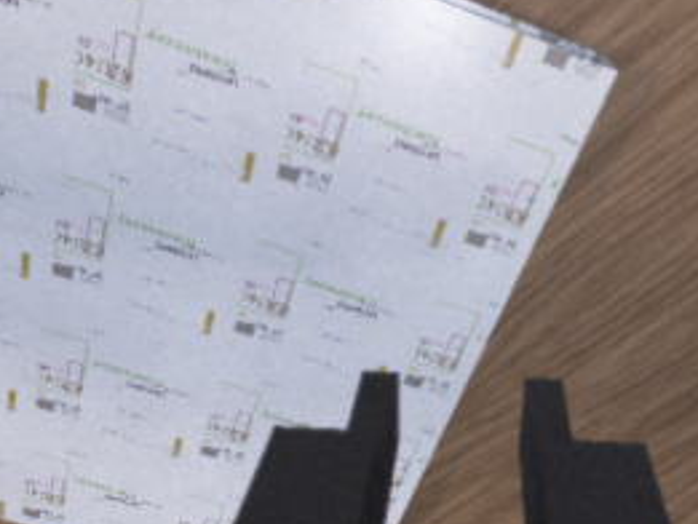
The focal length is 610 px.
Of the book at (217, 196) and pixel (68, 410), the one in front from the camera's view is the book at (217, 196).
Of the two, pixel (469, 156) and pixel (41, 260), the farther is pixel (41, 260).
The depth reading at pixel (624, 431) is 23 cm.
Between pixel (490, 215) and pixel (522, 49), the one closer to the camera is pixel (522, 49).
